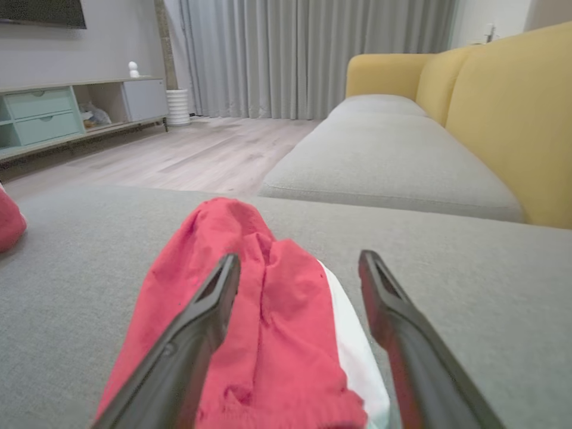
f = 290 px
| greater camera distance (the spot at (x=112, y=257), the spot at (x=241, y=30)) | the spot at (x=241, y=30) |
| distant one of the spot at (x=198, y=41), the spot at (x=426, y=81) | the spot at (x=198, y=41) |
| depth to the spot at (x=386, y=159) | 69 centimetres |
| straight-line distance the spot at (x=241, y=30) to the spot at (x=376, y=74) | 181 centimetres |
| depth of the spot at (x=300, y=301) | 22 centimetres |
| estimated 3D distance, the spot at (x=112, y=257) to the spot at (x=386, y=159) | 59 centimetres |
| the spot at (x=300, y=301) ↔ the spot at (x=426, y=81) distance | 228 centimetres |
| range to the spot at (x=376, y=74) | 253 centimetres |
